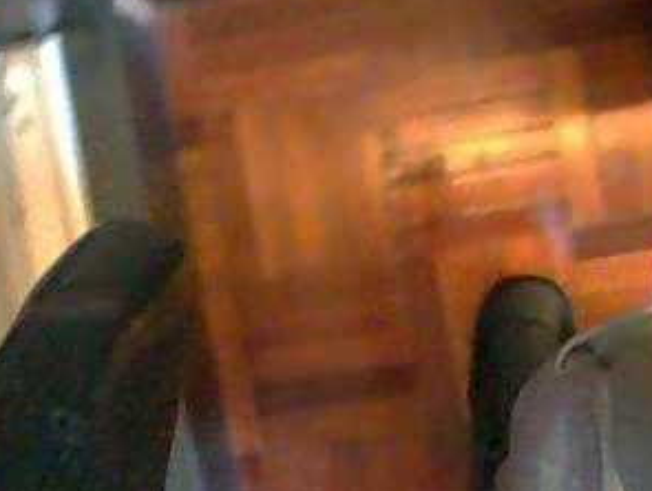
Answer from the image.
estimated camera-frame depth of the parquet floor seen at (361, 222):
66 cm
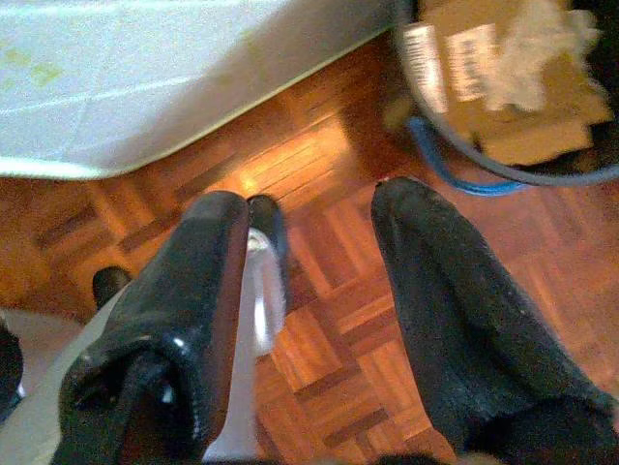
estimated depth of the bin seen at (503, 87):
39 cm
